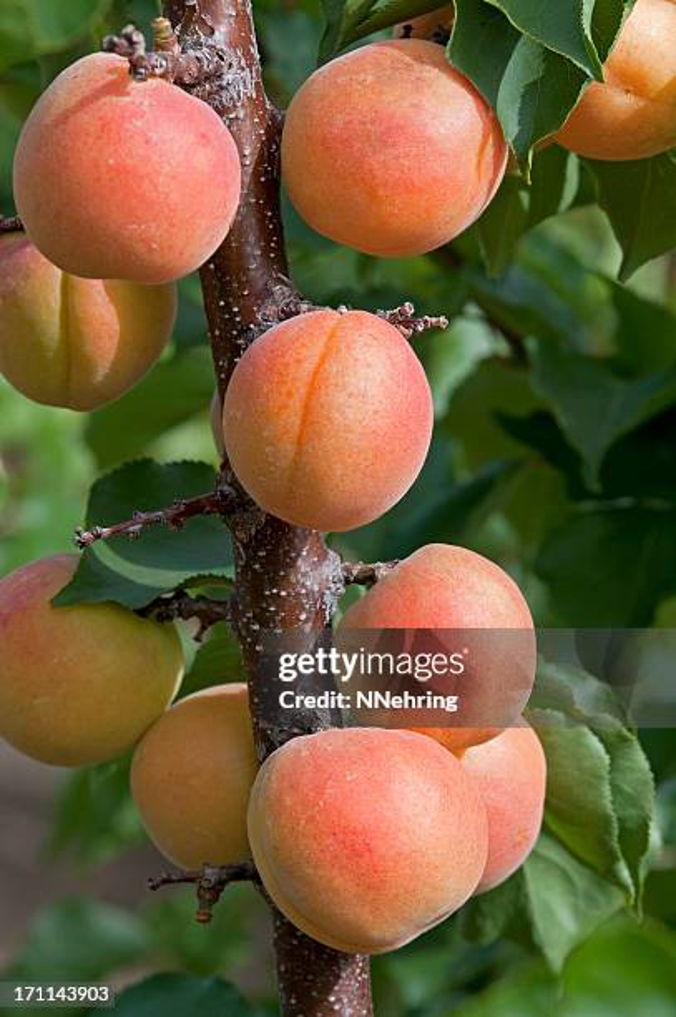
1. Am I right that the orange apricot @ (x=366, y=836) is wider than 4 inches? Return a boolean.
False
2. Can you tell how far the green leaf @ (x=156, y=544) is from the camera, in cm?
57.5 centimeters
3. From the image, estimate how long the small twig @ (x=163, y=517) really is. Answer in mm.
35 millimeters
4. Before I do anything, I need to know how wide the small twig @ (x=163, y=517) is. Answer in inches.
0.2 inches
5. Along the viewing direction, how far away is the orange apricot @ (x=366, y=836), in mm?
478 millimeters
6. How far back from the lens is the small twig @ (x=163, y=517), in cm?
50.8 centimeters
